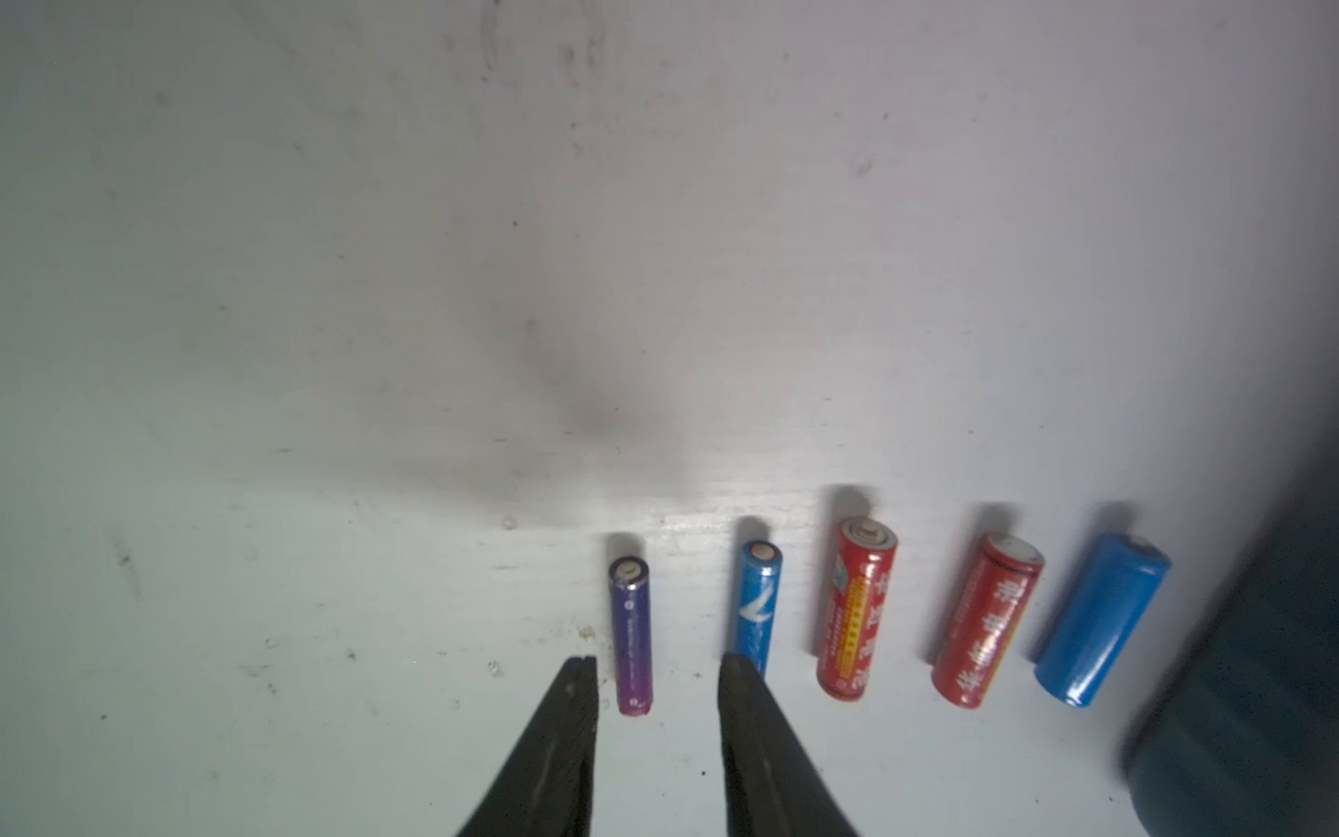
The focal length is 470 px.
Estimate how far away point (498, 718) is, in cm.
13.5
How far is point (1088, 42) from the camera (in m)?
0.087
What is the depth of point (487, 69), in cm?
8.1
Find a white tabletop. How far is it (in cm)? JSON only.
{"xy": [362, 363], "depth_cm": 9.7}
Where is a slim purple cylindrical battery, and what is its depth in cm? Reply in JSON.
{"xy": [630, 638], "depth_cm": 11.7}
